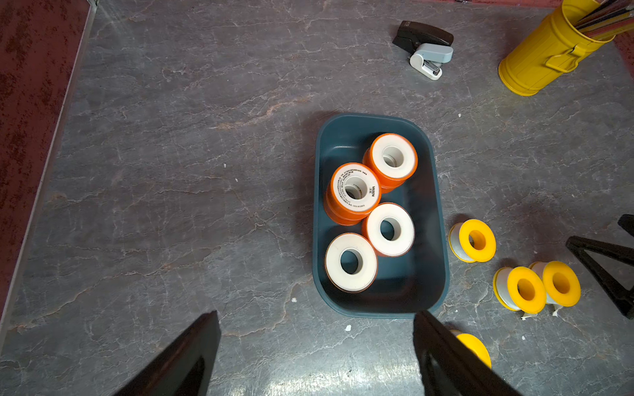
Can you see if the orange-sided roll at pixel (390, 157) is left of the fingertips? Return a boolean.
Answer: false
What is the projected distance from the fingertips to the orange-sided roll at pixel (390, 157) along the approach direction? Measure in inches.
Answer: about 10.3 in
